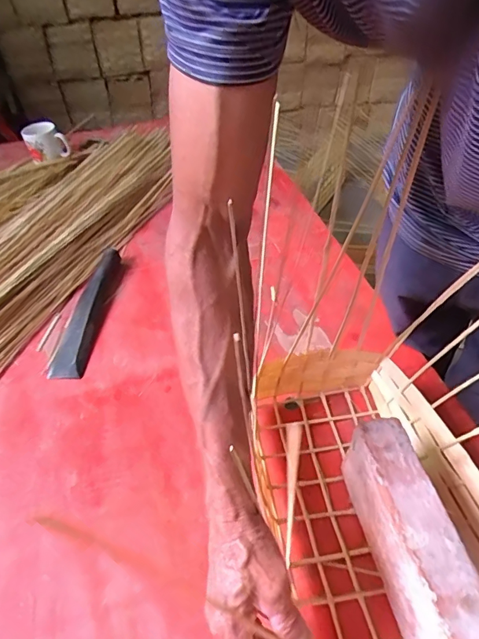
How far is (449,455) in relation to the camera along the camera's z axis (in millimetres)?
510

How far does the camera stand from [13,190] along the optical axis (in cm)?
98.7

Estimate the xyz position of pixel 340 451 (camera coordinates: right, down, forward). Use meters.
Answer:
(0.132, 0.172, 0.570)

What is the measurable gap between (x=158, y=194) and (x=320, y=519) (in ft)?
2.45

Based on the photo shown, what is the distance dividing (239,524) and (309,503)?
0.19 m

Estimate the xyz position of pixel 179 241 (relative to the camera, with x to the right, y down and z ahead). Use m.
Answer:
(-0.050, -0.064, 0.361)

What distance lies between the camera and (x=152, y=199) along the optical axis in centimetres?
96.6

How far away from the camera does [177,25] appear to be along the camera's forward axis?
0.902ft

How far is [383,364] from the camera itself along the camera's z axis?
0.59 meters

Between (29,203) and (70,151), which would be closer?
(29,203)

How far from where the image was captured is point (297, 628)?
349 millimetres

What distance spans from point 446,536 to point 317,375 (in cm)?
25.3

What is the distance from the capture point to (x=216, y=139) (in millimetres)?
300

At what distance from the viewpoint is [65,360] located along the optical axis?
2.180 feet

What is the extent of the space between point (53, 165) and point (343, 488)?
37.86 inches

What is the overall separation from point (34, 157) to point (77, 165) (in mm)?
132

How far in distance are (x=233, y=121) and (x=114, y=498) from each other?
455mm

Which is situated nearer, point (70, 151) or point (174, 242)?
point (174, 242)

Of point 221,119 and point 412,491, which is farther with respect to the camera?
point 412,491

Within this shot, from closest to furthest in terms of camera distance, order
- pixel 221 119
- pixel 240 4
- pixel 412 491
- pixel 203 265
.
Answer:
pixel 240 4
pixel 221 119
pixel 203 265
pixel 412 491

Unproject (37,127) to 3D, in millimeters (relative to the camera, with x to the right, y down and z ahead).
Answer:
(-486, -462, 1053)

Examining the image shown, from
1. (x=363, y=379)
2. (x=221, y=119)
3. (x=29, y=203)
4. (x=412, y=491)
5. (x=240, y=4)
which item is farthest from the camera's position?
(x=29, y=203)

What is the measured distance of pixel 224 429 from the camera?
1.217 ft
